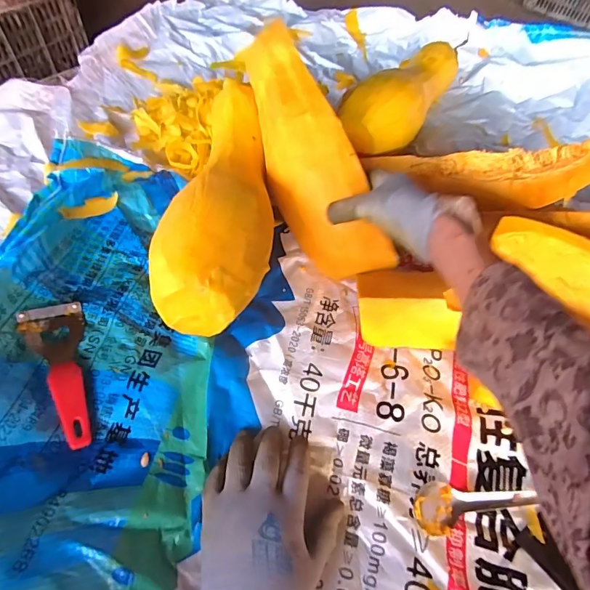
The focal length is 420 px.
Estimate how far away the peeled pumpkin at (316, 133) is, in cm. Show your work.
Edge pixels: (263, 27), (367, 272)
Physical size ~ 31.9 cm
Size in pixels = sqrt((367 - 263)**2 + (272 - 27)**2) = 266 px
Distance from the camera = focal length * physical size / size in pixels = 420 * 31.9 / 266 = 50.4 cm
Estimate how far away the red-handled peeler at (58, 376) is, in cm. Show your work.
Edge pixels: (48, 306), (74, 450)
Physical size ~ 14.6 cm
Size in pixels = sqrt((74 - 48)**2 + (450 - 306)**2) = 146 px
Distance from the camera = focal length * physical size / size in pixels = 420 * 14.6 / 146 = 42.0 cm
